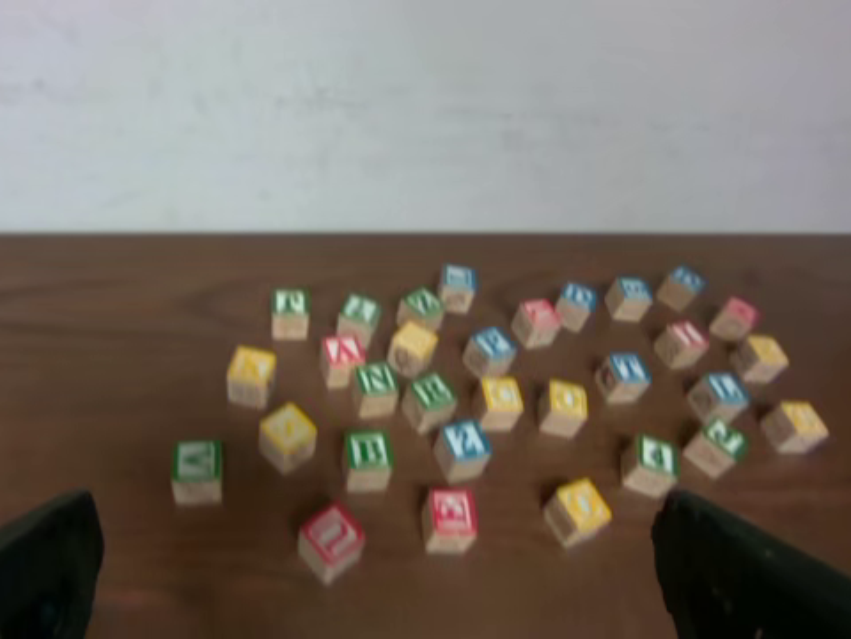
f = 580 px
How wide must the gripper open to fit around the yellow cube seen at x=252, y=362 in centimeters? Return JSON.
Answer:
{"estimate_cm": 3.5}
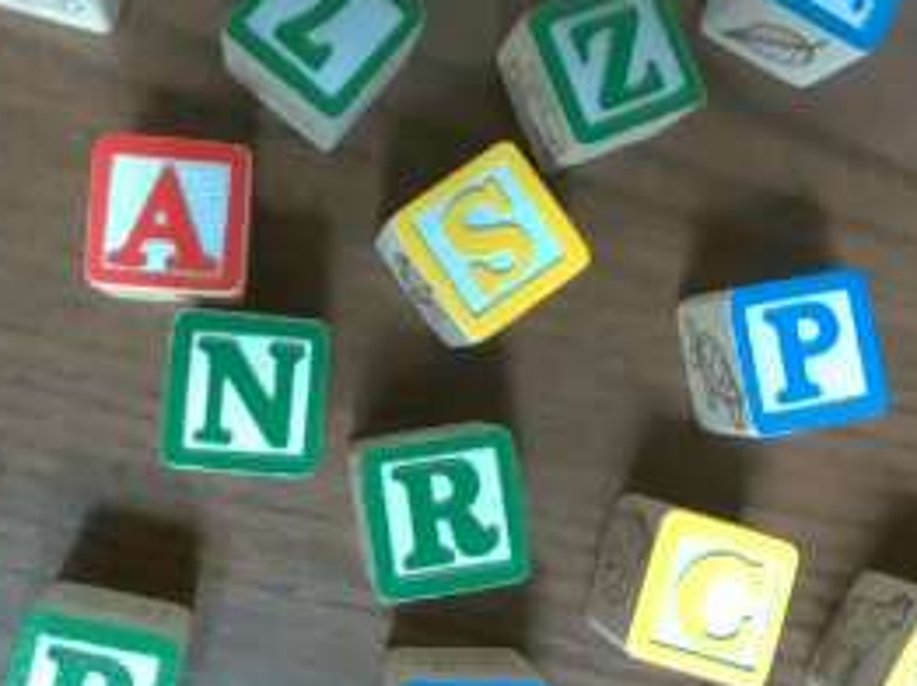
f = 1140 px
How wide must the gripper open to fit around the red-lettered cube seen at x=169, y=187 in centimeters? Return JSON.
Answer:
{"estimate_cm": 2.9}
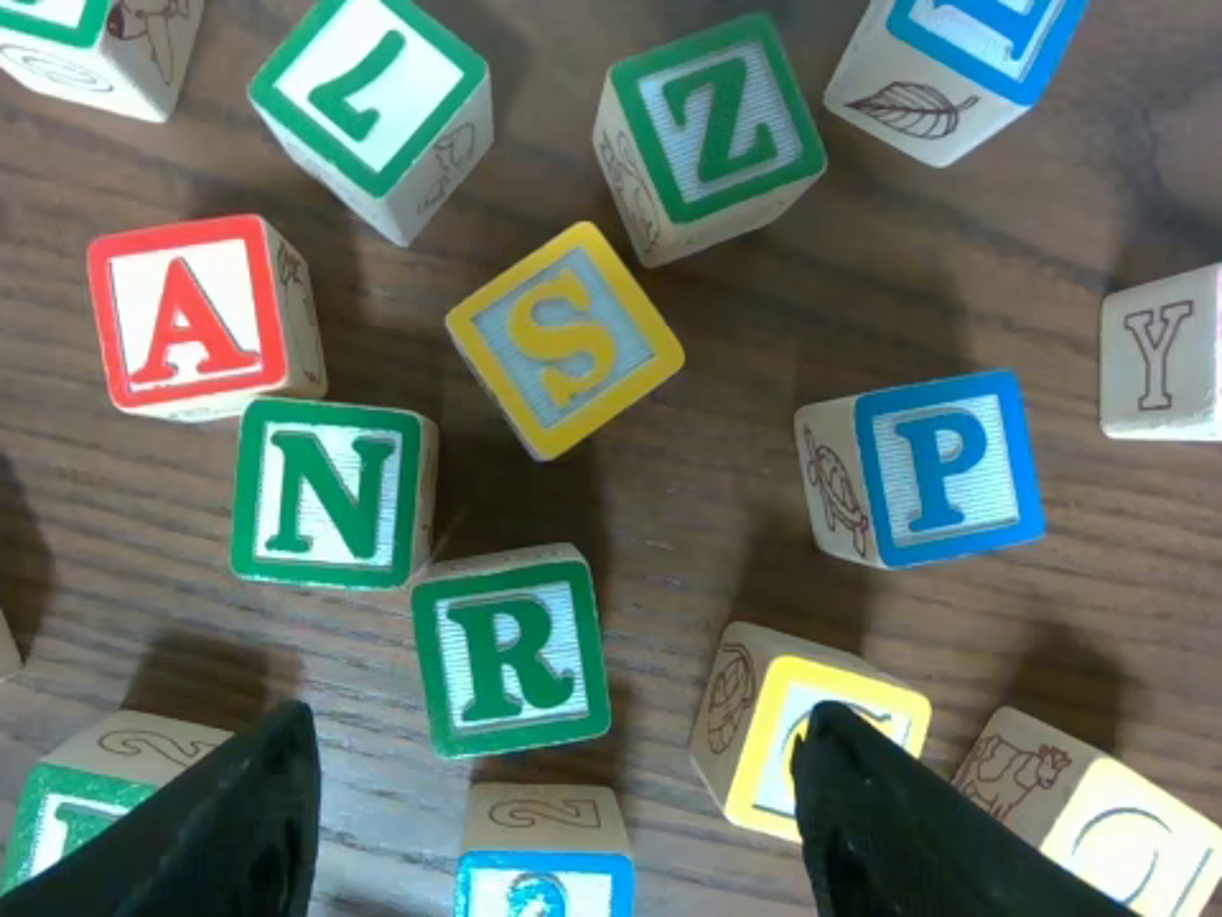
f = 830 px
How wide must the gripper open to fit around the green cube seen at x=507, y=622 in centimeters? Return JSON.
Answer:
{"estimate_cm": 3.0}
